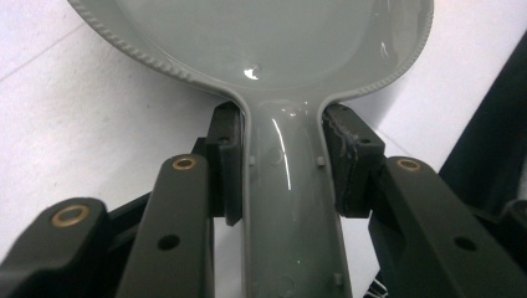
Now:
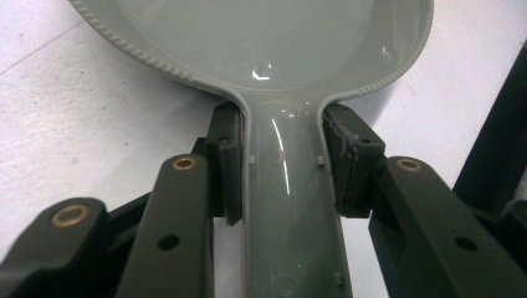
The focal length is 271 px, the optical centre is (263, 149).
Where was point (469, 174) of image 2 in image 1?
[467, 142]
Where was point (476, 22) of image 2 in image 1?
out of view
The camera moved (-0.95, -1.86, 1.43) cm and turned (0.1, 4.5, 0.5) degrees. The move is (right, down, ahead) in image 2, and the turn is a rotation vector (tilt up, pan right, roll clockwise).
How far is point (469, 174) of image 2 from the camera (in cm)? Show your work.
Match in image 1: (467, 142)
Lens distortion: small
With the camera's turn undone = (467, 142) rotated by (-0.1, -4.5, -0.5) degrees = (435, 141)
Shift in x = 435 − 469 = -34 px
Pixels from centre = 435 − 263 = 172 px
Depth = (focal length × move right − pixels from centre × move ahead) ÷ shift = (271 × (-0.95) − 172 × 1.43) ÷ (-34) = (-257.45 − 245.96) ÷ (-34) = -503.41 ÷ (-34) = 14.8 cm
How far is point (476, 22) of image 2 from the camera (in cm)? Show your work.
Match in image 1: out of view, so can't triangulate
Depth ≈ 18.5 cm
